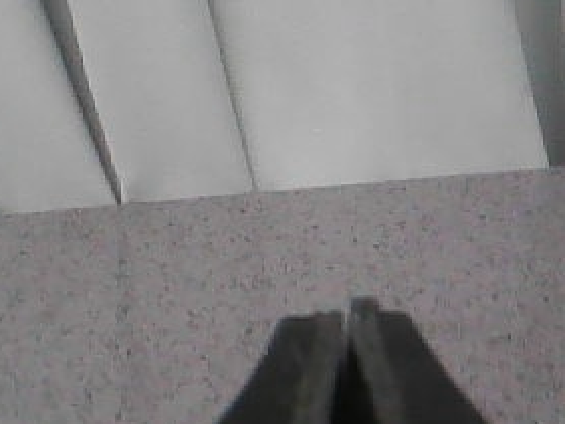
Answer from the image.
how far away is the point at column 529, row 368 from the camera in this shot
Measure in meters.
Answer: 0.452 m.
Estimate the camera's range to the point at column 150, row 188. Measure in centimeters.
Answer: 65.4 cm.
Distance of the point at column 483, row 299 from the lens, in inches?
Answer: 19.9 in.
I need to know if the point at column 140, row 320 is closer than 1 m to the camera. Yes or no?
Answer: Yes.
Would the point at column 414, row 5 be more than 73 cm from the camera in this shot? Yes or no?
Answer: No.
